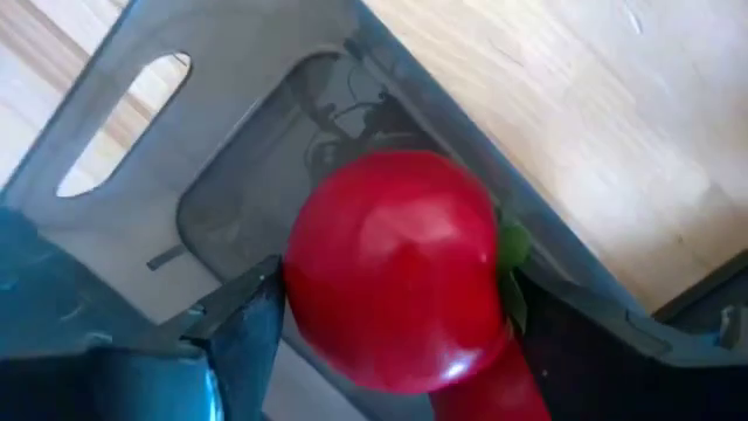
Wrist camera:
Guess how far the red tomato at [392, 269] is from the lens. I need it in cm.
8.8

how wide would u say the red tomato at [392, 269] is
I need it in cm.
5.0

